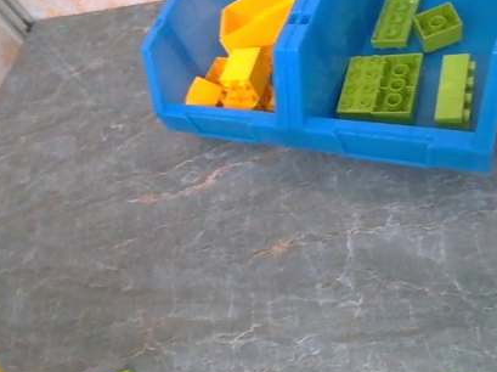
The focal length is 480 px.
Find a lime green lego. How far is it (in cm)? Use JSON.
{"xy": [395, 22], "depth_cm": 45.1}
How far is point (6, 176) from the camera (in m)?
0.657
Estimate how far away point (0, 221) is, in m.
0.619
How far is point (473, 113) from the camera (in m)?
0.386
